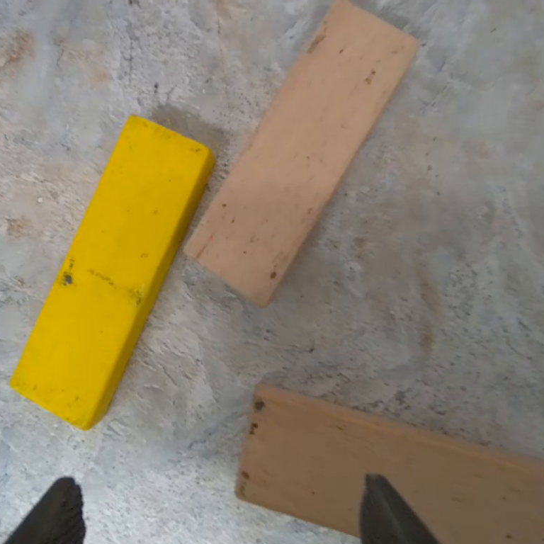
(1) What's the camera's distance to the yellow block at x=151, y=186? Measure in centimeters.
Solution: 15.2
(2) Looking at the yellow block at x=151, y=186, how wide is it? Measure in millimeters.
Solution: 31
